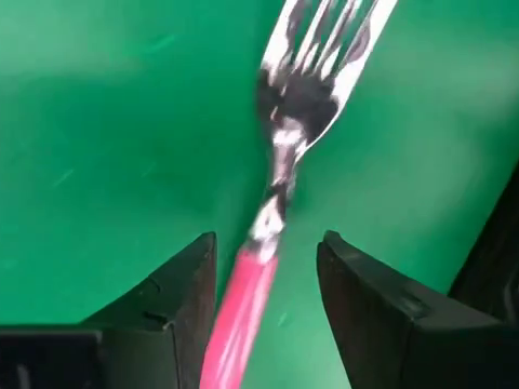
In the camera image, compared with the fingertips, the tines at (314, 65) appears higher.
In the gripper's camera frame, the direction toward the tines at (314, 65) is up.
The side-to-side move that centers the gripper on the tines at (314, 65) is 1 cm to the right.
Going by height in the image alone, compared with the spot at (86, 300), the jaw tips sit higher.
